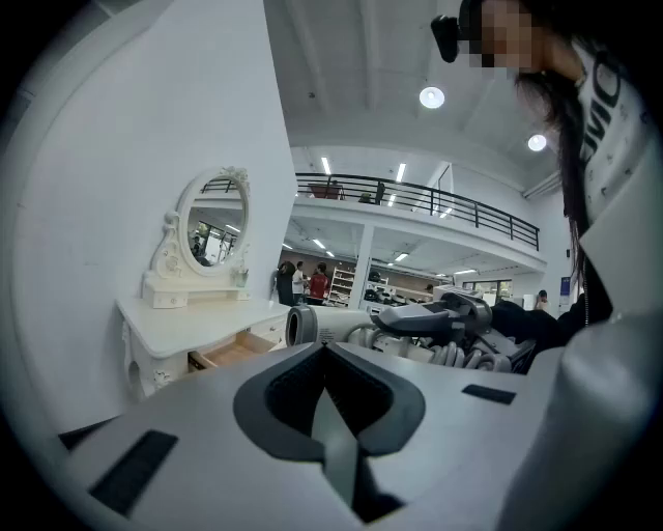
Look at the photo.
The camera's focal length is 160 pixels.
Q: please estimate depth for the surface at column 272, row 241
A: About 1.46 meters
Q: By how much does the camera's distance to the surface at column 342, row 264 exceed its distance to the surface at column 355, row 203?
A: About 2.91 meters
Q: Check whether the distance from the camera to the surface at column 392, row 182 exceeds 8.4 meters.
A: No
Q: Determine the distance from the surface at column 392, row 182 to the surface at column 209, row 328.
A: About 4.37 meters
